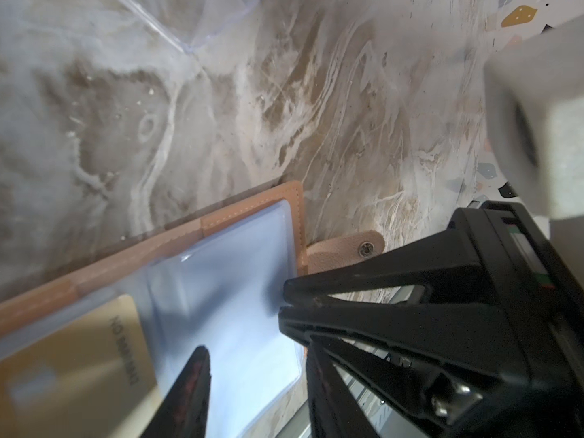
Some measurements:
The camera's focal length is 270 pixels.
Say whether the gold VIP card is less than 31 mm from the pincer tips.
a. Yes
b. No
b
